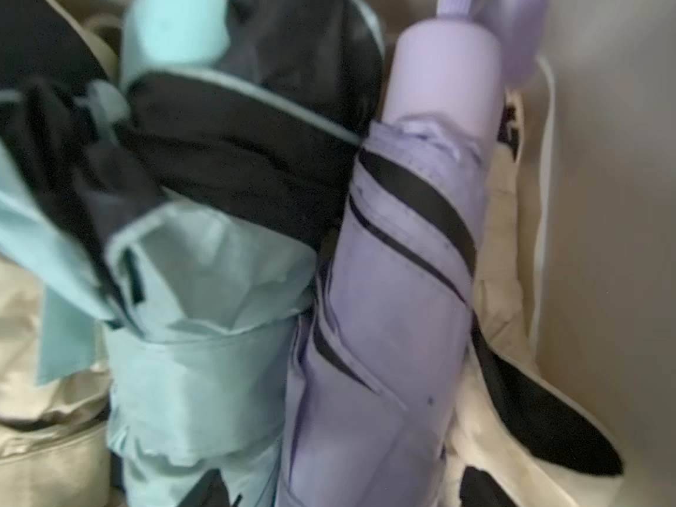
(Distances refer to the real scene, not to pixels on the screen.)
- point (441, 350) ↔ point (226, 68) distance: 7.8 centimeters
- distance camera to point (441, 350): 9.2 centimeters
- camera range to point (479, 301): 13.7 centimeters
